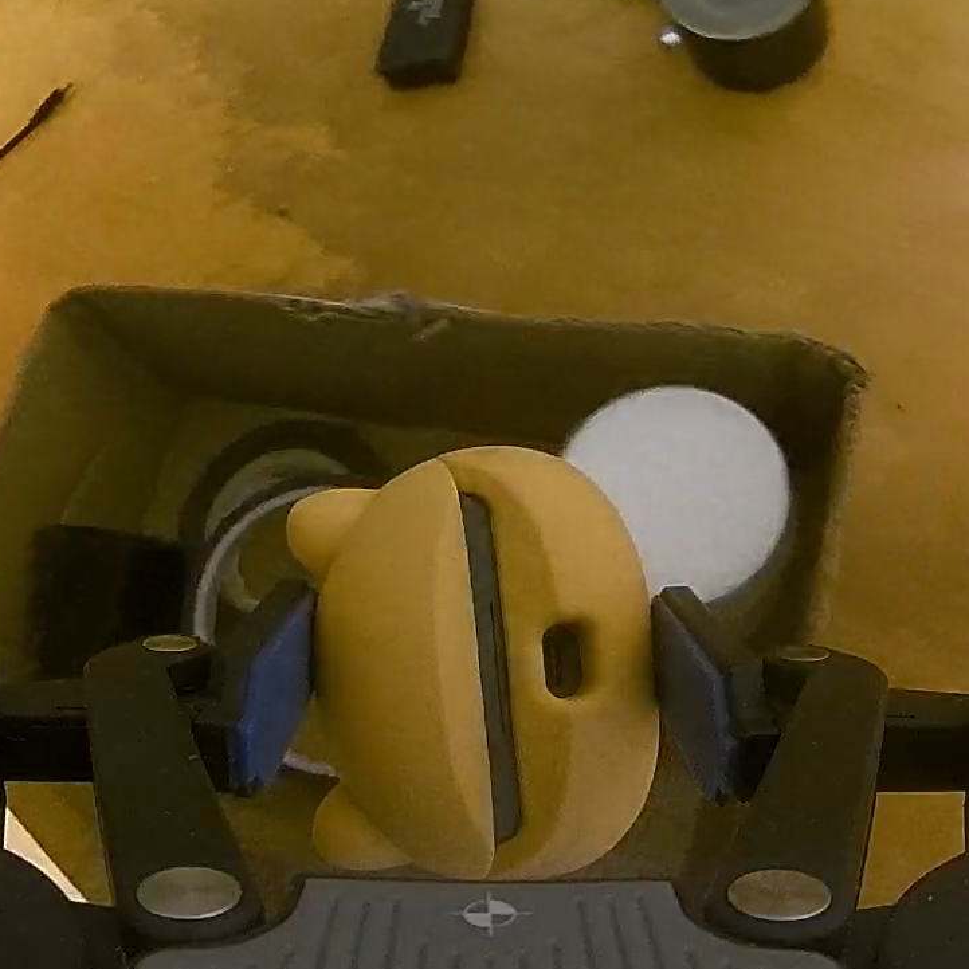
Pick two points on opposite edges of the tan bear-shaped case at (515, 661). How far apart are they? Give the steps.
Real span ≈ 4.3 cm
Endpoints: (316, 676), (649, 652)
Apparent span = √((649 − 316)² + (676 − 652)²) = 334 px
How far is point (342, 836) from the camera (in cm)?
12.1
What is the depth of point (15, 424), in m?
0.274
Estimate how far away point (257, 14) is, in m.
0.455
